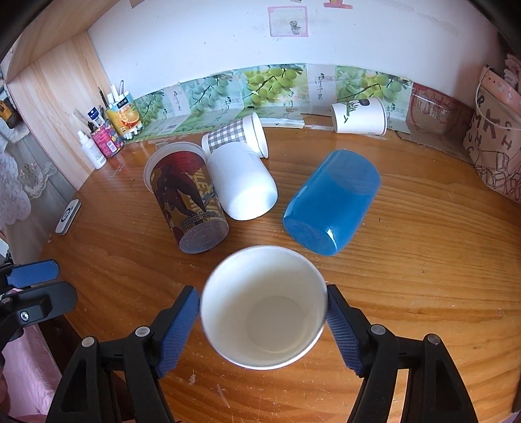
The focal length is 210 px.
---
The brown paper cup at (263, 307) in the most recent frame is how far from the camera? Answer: 13.7cm
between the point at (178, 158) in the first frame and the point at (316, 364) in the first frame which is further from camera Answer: the point at (178, 158) in the first frame
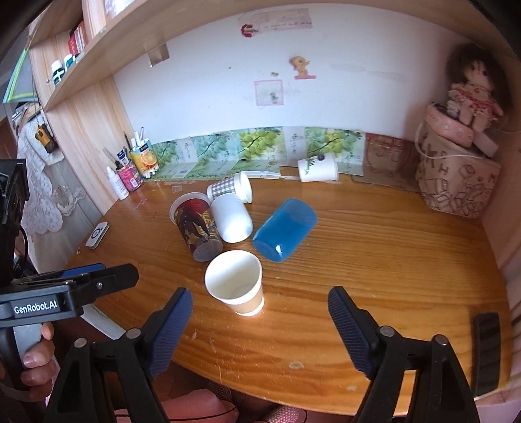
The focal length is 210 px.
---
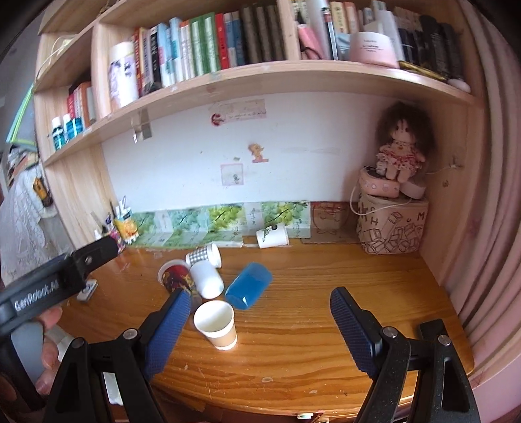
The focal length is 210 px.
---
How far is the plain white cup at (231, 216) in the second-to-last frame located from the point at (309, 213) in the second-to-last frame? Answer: 13.6cm
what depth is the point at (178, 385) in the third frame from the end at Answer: 13.6cm
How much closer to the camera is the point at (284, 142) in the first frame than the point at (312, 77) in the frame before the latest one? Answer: 7.5cm
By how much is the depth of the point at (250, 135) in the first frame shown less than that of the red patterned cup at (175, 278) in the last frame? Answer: 16.9cm
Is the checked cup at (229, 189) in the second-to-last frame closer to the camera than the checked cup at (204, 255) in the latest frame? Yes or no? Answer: yes
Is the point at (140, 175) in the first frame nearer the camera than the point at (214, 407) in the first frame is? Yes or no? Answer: no
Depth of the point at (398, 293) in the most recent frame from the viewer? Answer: 38.6cm
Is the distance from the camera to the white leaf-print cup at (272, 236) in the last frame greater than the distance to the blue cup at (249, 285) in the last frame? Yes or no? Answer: yes
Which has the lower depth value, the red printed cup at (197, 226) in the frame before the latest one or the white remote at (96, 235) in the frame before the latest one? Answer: the red printed cup
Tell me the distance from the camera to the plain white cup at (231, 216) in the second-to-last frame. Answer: 36.8cm
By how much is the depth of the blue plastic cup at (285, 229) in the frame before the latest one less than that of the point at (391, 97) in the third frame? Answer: 11.1cm
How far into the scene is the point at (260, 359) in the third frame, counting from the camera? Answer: 30.7cm
